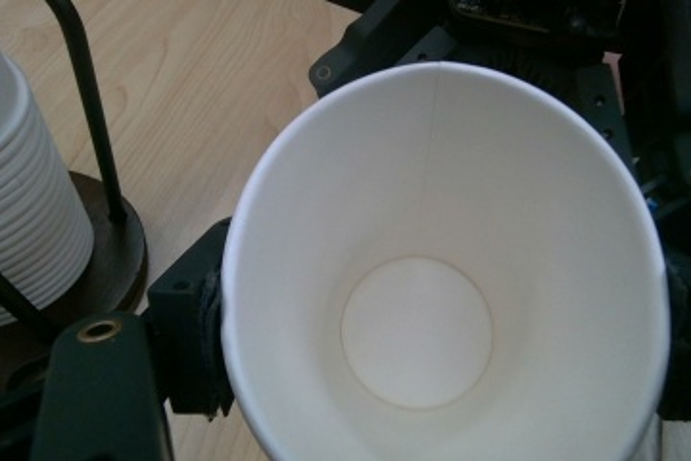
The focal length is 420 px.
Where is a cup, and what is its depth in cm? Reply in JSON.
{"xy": [450, 279], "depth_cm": 11.7}
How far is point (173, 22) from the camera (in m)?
0.337
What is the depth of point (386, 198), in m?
0.097
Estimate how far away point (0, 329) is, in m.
0.169
